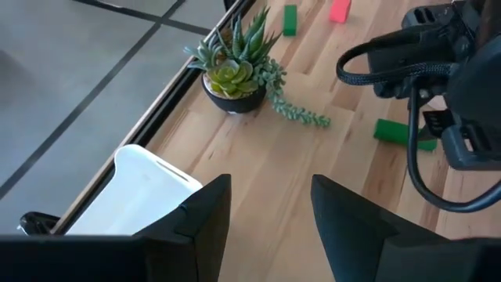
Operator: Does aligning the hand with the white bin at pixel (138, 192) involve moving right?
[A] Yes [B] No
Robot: [B] No
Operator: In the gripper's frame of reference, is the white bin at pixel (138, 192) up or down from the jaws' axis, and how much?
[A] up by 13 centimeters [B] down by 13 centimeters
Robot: [B] down by 13 centimeters
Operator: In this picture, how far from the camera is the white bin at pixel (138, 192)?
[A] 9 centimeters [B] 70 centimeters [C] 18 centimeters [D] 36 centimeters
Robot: [D] 36 centimeters
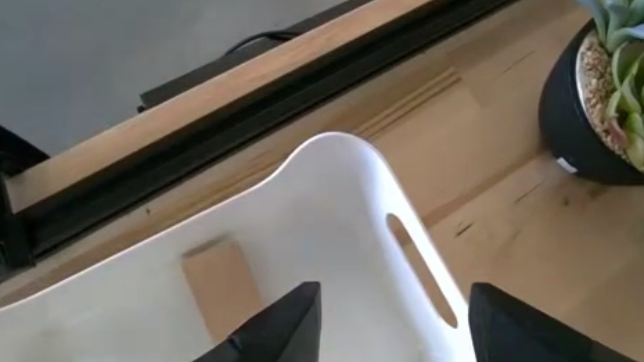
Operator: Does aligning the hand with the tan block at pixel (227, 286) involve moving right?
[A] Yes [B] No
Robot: [B] No
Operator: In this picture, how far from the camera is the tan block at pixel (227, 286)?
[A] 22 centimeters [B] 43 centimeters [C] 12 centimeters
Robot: [A] 22 centimeters
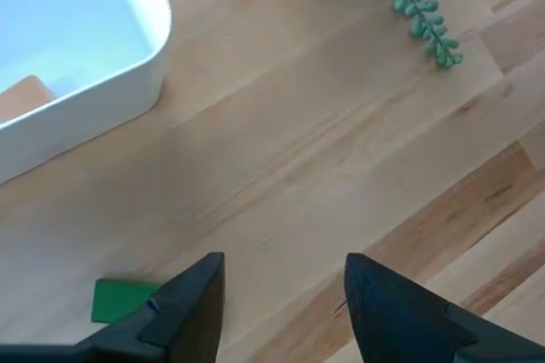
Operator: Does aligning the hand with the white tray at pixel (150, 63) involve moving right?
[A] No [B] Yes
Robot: [A] No
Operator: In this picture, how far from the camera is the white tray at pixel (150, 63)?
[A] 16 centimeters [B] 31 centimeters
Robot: [A] 16 centimeters
